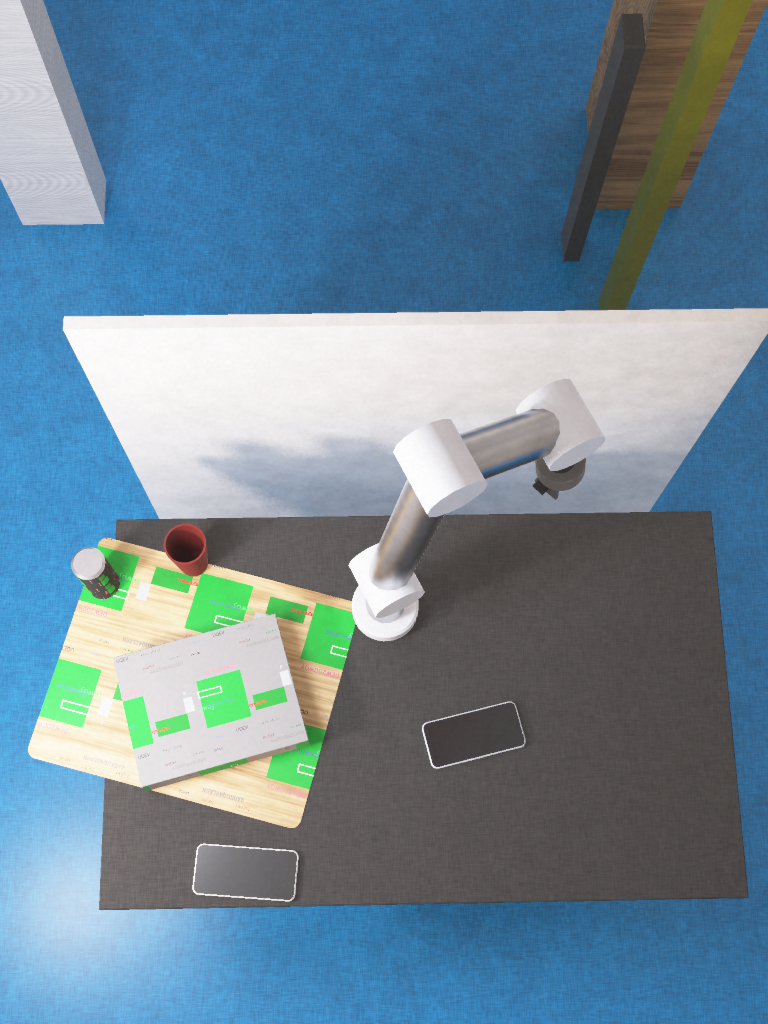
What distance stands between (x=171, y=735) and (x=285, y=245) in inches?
56.78

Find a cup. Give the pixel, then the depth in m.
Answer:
(187, 549), 2.186 m

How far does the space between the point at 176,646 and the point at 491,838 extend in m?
0.58

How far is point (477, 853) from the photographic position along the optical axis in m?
2.06

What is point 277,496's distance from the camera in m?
2.63

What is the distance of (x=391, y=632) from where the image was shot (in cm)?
212.7

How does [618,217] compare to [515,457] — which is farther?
[618,217]

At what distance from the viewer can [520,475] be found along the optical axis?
253.1 centimetres

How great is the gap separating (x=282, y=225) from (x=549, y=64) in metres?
0.79

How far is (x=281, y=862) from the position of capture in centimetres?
204.5

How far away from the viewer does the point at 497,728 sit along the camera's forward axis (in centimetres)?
211.0

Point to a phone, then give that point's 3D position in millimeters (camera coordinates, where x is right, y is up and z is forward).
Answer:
(473, 735), at (142, -355, 2107)

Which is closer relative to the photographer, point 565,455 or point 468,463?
point 468,463

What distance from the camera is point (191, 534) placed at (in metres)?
2.13

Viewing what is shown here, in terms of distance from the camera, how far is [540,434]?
1.65 metres

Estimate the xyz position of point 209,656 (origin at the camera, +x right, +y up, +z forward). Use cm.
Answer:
(-27.5, -22.8, 209.0)

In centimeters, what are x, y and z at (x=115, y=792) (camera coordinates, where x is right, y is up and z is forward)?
(-42.1, -44.0, 208.2)

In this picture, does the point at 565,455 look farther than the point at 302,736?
No

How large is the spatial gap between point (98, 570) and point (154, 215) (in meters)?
1.34
